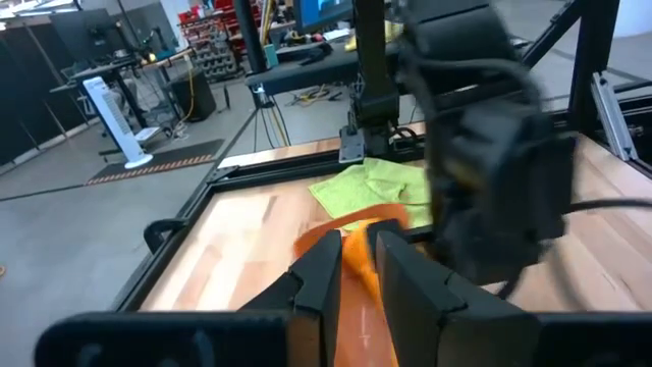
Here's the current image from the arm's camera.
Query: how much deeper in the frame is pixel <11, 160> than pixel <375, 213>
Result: 392.1 centimeters.
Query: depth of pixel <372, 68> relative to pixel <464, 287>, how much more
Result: 45.8 centimeters.
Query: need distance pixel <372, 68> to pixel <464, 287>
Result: 50.5 centimeters.
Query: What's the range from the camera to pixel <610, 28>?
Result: 49.3 centimeters.
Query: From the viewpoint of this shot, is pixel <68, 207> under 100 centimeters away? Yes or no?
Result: No.
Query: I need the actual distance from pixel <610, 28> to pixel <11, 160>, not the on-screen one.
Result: 611.4 centimeters.
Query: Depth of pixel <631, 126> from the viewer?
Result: 57.6 centimeters.
